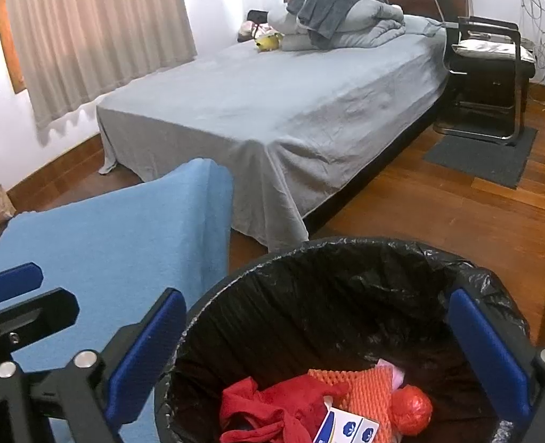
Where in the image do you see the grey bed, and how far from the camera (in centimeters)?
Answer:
<285, 99>, 101.6 centimeters
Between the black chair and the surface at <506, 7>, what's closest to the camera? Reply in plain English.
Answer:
The black chair, I think.
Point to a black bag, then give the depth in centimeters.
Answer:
<360, 247>, 37.0 centimeters
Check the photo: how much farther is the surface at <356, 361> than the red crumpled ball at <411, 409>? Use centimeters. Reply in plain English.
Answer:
The surface at <356, 361> is farther by 12.1 centimeters.
